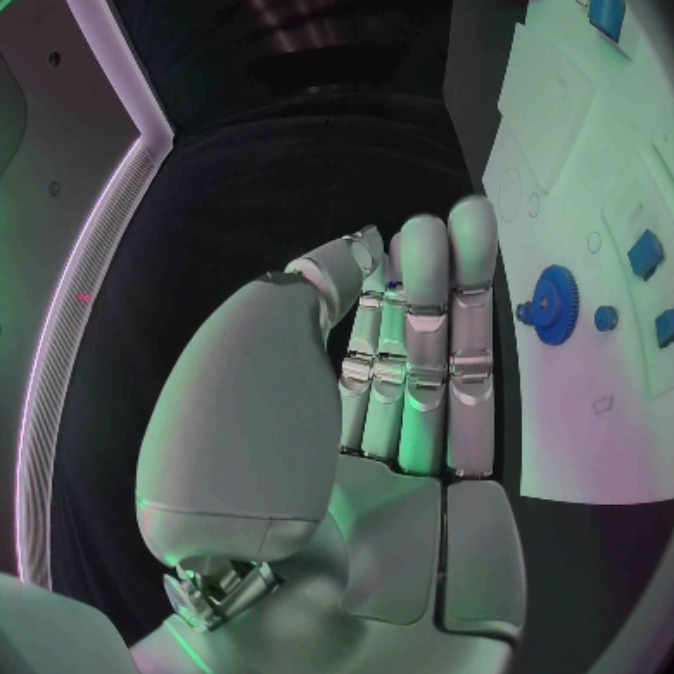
How far is the spot at (x=489, y=108) from where the picture was taken, in mm? No need to be exact. 274 mm
How far is the spot at (x=489, y=108) located from the spot at (x=368, y=213), in mm? No need to be exact. 421 mm
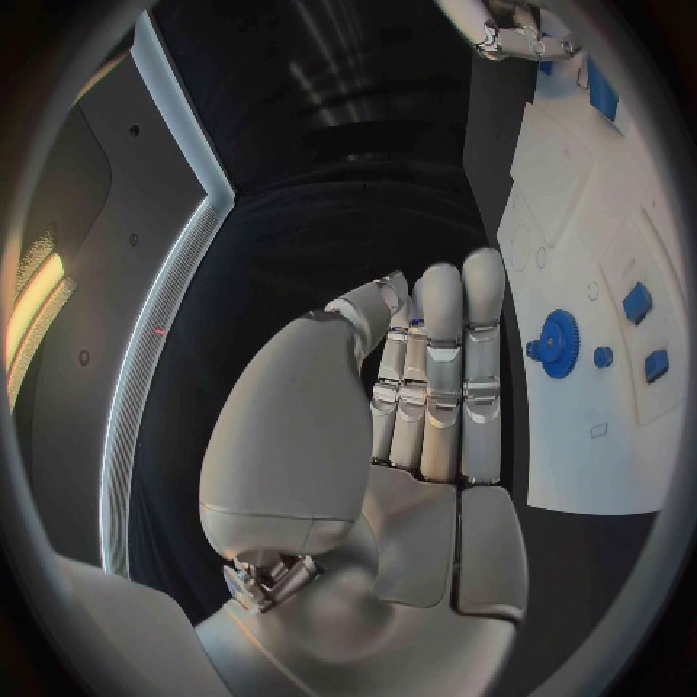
How far is the spot at (x=260, y=267) from where the picture was taken, in mm? No need to be exact. 869 mm
How far is the spot at (x=263, y=253) located from the spot at (x=254, y=254), in mm? No need to be exact. 68 mm
